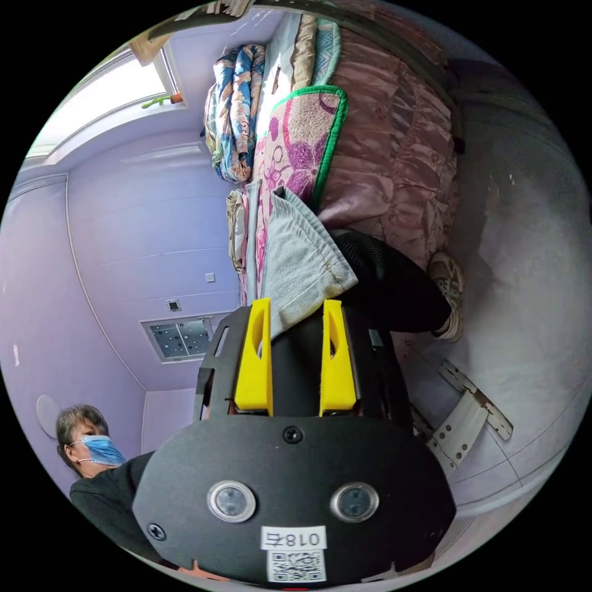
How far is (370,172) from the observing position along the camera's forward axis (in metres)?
0.249

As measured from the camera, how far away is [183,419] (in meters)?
2.315

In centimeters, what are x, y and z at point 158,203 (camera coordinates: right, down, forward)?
(-142.0, -101.9, 130.9)

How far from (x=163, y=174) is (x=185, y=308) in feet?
5.402

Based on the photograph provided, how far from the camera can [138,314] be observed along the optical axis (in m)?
1.796

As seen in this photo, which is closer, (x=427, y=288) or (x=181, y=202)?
(x=427, y=288)

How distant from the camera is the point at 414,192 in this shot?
0.307m

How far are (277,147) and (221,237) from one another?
1.745 meters

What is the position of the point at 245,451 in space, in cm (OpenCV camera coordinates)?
(-1.5, 4.5, 4.0)

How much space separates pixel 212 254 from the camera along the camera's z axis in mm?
1838

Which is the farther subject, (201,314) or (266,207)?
(201,314)

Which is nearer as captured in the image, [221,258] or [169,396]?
[221,258]

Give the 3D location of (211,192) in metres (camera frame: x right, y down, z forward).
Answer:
(-0.865, -1.124, 1.485)

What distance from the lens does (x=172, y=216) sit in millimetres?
1447

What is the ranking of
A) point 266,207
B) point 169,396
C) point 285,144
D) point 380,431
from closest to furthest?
point 380,431 < point 285,144 < point 266,207 < point 169,396

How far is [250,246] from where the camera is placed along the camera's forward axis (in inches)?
27.87

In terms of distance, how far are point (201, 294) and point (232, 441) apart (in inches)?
91.41

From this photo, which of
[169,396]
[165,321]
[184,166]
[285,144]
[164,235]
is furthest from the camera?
[169,396]

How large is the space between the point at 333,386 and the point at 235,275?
2.182m

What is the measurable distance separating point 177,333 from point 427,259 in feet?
9.287

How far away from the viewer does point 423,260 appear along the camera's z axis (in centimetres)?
46.0

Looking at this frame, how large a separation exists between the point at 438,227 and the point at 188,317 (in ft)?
8.616

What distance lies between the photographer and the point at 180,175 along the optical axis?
1261 millimetres
